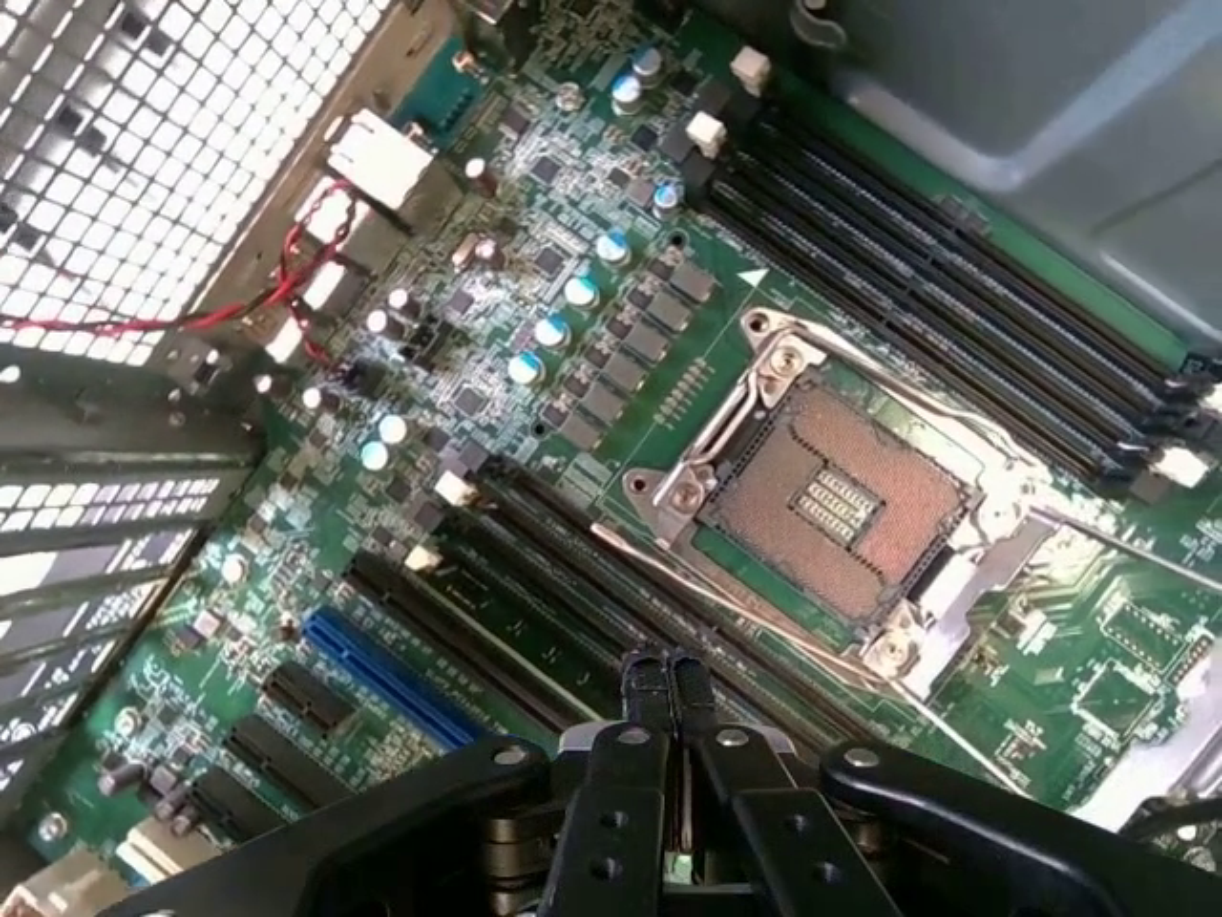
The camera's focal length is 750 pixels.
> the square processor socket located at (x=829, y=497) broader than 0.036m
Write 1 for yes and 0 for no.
1
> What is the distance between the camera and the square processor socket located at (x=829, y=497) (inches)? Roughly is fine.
8
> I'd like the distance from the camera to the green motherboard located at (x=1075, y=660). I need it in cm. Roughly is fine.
20
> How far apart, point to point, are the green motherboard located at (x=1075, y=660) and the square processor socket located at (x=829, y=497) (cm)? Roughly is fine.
8
